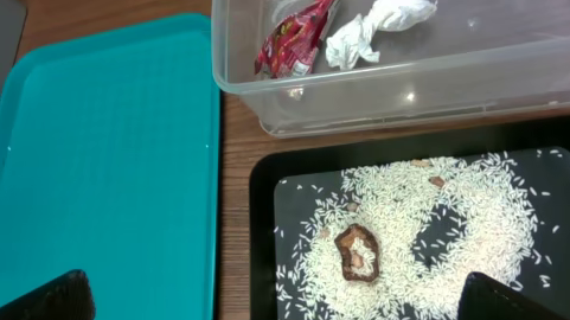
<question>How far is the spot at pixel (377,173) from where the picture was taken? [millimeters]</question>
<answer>341 millimeters.</answer>
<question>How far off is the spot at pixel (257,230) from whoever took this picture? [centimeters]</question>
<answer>33.1 centimeters.</answer>
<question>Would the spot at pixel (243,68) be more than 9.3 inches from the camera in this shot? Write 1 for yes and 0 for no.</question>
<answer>1</answer>
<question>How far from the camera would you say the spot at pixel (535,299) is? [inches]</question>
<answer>11.2 inches.</answer>
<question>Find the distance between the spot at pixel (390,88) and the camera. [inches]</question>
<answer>11.6 inches.</answer>
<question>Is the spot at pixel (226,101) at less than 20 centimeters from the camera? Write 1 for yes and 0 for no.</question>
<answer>0</answer>
